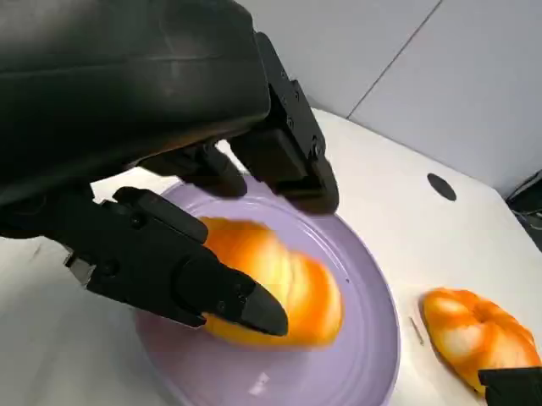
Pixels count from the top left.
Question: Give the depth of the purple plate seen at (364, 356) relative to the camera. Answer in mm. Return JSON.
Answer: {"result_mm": 225}

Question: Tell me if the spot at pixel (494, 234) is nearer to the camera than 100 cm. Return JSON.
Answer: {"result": true}

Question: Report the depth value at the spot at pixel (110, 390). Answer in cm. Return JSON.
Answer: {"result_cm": 17}

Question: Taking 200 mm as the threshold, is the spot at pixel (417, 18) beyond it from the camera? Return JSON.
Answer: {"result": true}

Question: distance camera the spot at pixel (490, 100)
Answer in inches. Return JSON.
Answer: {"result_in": 18}

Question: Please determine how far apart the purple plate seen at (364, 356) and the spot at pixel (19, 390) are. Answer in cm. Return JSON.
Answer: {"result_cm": 19}

